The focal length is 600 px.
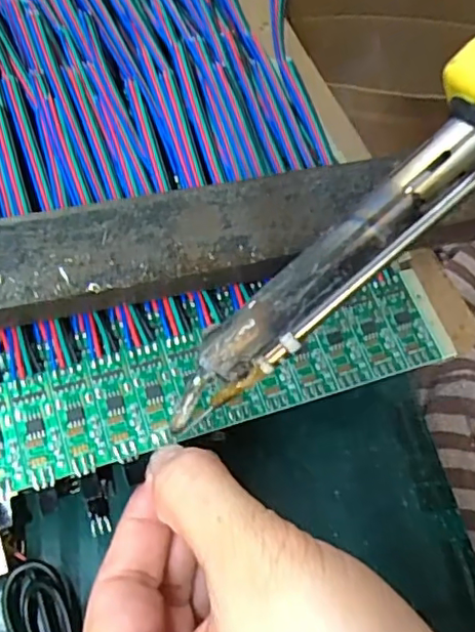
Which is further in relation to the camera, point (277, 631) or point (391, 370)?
point (391, 370)

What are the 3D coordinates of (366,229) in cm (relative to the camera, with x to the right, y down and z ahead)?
(3.2, -2.1, 15.2)

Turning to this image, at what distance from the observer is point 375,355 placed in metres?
0.199

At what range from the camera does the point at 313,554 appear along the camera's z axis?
0.129 meters

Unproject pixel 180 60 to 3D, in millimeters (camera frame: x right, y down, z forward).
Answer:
(-22, -97, 231)

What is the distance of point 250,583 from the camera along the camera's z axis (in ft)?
0.415

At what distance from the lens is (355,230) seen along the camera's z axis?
6.01 inches

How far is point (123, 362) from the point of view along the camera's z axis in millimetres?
188

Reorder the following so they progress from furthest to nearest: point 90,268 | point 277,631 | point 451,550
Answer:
1. point 451,550
2. point 90,268
3. point 277,631

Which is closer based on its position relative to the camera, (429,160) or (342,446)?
(429,160)

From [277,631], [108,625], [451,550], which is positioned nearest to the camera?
[277,631]

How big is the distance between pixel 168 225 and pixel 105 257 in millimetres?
23

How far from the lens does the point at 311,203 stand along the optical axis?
20.2 cm

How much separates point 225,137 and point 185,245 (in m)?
0.060

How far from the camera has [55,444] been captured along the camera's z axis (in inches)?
6.85

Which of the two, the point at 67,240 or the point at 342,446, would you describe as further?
the point at 342,446

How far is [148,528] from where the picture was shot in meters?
0.163

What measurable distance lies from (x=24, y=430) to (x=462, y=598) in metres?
0.144

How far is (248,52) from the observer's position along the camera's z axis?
0.242 m

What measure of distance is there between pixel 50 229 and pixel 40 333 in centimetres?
3.3

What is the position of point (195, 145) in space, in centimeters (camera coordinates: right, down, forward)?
(-1.6, -6.3, 22.6)
